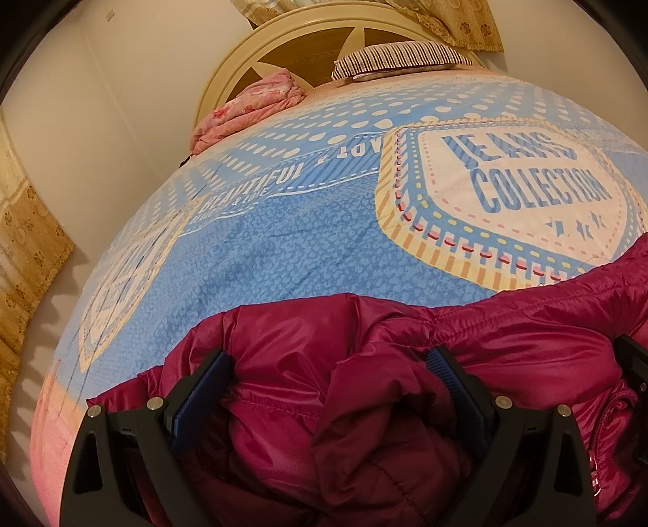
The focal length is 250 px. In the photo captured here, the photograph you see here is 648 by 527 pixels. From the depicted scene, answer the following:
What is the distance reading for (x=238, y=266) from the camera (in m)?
0.20

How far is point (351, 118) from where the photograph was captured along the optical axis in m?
0.39

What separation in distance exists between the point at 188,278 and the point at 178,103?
5.790 feet

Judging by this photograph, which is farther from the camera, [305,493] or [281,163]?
[281,163]

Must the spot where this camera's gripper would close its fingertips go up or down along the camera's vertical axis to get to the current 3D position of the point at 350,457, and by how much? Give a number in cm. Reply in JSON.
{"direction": "down", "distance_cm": 1.9}

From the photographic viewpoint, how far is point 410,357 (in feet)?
0.31

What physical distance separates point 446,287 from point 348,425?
0.09 meters

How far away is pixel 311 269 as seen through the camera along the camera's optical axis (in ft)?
0.55

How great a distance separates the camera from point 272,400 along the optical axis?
89 millimetres

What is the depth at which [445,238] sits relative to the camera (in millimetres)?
145

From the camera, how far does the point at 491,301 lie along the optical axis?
9.9 cm

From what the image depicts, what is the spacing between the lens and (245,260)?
197 millimetres

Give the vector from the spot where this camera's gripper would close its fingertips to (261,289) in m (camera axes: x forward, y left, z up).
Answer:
(0.040, 0.045, 0.027)

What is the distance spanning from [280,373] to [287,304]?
0.04 m

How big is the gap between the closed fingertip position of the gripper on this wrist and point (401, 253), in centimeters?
7.2

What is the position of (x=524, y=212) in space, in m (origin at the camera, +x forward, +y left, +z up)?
(0.134, -0.144, 0.048)

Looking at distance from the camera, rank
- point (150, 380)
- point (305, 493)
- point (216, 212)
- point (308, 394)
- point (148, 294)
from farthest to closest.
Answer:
point (216, 212), point (148, 294), point (150, 380), point (308, 394), point (305, 493)

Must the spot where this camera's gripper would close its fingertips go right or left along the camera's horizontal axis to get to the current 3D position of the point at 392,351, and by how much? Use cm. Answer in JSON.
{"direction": "right", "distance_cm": 2.6}

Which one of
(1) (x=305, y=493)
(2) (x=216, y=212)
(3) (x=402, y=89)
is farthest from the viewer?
(3) (x=402, y=89)

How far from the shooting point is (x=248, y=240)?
0.22 metres

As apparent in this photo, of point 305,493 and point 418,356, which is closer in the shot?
point 305,493

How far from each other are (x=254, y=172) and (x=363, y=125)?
19.2 centimetres

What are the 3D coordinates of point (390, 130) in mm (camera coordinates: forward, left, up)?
(293, -89, 205)

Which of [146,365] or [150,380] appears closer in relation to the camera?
[150,380]

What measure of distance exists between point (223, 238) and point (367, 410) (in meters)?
0.22

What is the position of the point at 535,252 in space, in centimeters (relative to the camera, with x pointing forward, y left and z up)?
(11.4, -13.0, 1.6)

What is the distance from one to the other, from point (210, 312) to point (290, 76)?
143.3 cm
